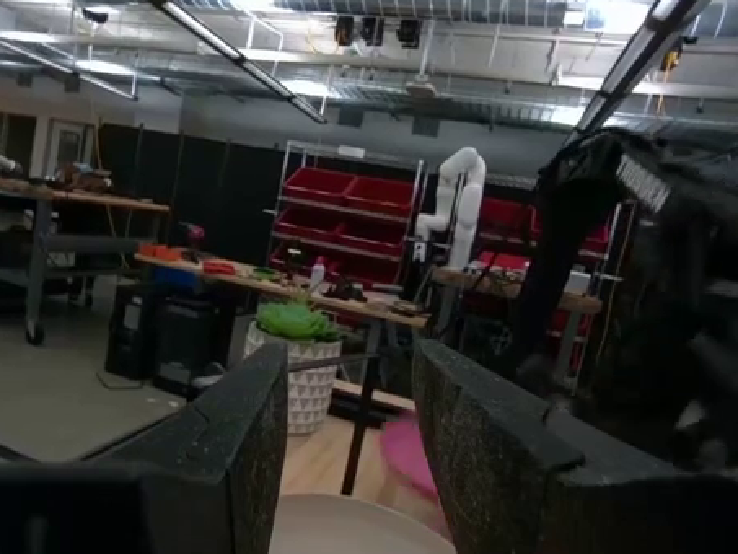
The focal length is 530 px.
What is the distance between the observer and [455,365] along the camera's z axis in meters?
0.093

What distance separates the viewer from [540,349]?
2.230ft

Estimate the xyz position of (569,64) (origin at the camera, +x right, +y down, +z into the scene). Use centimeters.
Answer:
(143.1, -153.6, 396.2)

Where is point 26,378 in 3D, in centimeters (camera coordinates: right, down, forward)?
(-177.9, 53.1, 255.2)

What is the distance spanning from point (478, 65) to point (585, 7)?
3.405 feet

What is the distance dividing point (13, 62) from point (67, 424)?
3.878 meters

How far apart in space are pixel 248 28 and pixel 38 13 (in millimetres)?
1814

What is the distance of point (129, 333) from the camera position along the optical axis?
2.845 metres

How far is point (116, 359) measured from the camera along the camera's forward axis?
9.341ft

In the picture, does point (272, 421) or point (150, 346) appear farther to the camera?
point (150, 346)

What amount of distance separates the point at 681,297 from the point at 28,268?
12.467 ft

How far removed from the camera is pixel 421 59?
410.4 centimetres

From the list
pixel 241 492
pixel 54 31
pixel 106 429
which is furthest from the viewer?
pixel 54 31

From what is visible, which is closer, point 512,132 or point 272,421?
point 272,421

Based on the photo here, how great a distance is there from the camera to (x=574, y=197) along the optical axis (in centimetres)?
63.9

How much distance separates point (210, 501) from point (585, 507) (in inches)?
1.46

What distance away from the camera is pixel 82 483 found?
0.032m

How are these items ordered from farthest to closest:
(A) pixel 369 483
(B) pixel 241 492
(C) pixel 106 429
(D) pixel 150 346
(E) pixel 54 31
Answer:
1. (E) pixel 54 31
2. (D) pixel 150 346
3. (C) pixel 106 429
4. (A) pixel 369 483
5. (B) pixel 241 492

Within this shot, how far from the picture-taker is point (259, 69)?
14.502 ft

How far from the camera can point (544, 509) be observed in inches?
2.41

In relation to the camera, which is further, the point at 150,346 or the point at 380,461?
the point at 150,346

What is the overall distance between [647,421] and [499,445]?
0.432 meters

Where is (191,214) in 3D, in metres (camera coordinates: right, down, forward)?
(-1.445, -0.509, 4.148)
